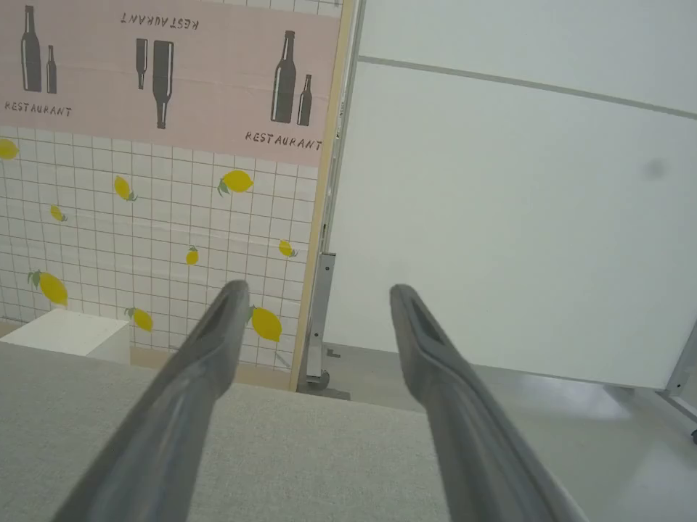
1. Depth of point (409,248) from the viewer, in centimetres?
~109.2 centimetres
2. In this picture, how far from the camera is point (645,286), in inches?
~45.6 inches
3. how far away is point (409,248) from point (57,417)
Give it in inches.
~36.4 inches
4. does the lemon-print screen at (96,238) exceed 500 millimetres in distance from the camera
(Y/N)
Y
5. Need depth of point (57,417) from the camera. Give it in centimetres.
~31.3 centimetres
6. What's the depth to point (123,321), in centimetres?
~92.6 centimetres
